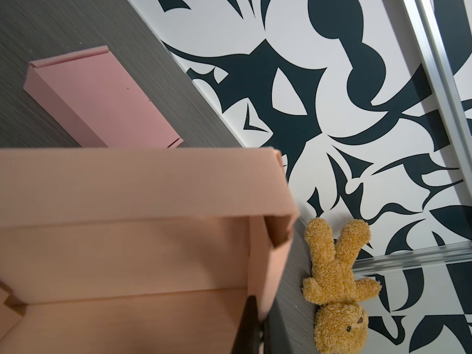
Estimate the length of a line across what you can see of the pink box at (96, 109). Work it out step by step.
Physical span ≈ 10.9 cm
Opposite edges: (68, 132), (133, 80)
Span in pixels = √((133 - 68)² + (132 - 80)²) = 83 px
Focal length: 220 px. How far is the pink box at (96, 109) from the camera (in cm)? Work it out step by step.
Depth = focal length × physical span / span in pixels = 220 × 10.9 / 83 = 28.9 cm
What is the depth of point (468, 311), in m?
0.54
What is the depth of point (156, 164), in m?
0.07
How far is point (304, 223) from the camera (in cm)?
71.2
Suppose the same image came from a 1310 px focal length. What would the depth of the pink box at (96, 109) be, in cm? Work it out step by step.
Depth = focal length × physical span / span in pixels = 1310 × 10.9 / 83 = 172.0 cm
